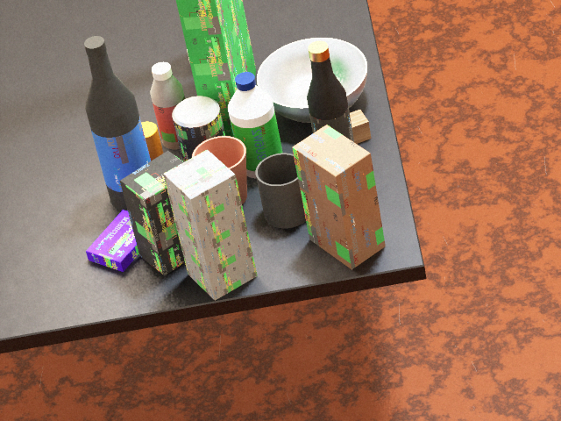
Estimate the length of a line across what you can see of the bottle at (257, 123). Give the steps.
Physical size: about 6.7 cm
Edge pixels: (233, 129), (275, 120)
Size in pixels = sqrt((275 - 233)^2 + (129 - 120)^2) = 43 px
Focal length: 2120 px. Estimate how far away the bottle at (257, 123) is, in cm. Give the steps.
Distance = focal length * physical size / size in pixels = 2120 * 6.7 / 43 = 330.3 cm
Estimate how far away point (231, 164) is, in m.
3.250
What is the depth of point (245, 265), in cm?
309.0
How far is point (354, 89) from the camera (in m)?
3.301
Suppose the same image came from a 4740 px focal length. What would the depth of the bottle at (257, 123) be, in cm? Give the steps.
Distance = focal length * physical size / size in pixels = 4740 * 6.7 / 43 = 738.6 cm
